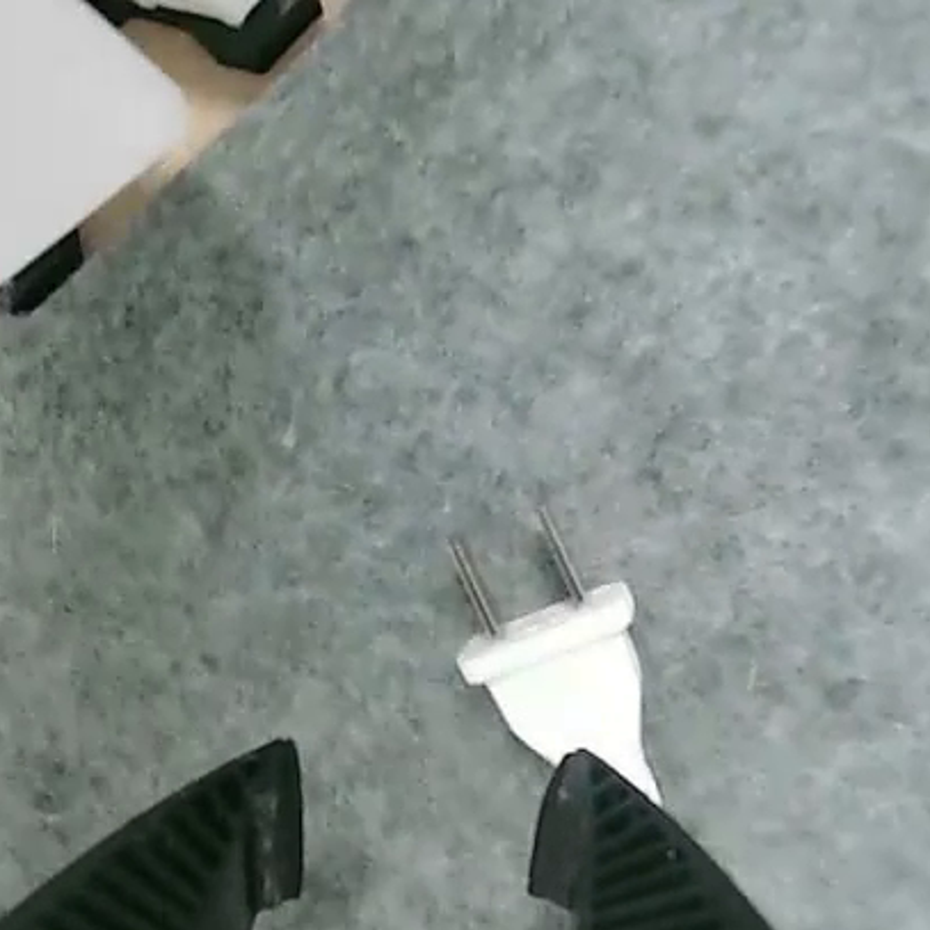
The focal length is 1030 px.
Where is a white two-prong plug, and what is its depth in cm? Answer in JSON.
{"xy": [560, 668], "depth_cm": 14.6}
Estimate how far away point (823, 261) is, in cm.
13.4
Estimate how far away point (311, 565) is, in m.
0.15
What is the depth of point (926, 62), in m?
0.13
